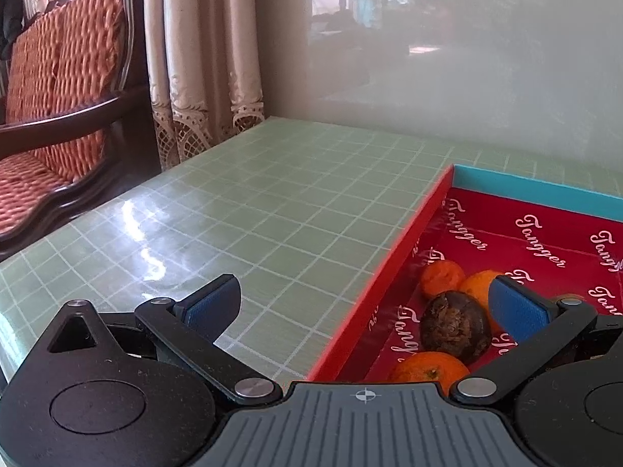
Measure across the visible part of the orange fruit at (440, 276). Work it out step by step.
Real size: about 2.9 cm
Edges: (420, 285), (461, 268)
Size in pixels = sqrt((461 - 420)^2 + (285 - 268)^2) = 44 px
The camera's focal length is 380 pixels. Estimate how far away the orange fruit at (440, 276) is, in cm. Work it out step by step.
Depth = focal length * real size / size in pixels = 380 * 2.9 / 44 = 25.0 cm
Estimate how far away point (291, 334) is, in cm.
22.1
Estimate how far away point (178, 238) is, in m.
0.31
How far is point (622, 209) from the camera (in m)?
0.26
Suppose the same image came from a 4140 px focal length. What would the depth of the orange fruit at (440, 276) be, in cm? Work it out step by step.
Depth = focal length * real size / size in pixels = 4140 * 2.9 / 44 = 272.9 cm
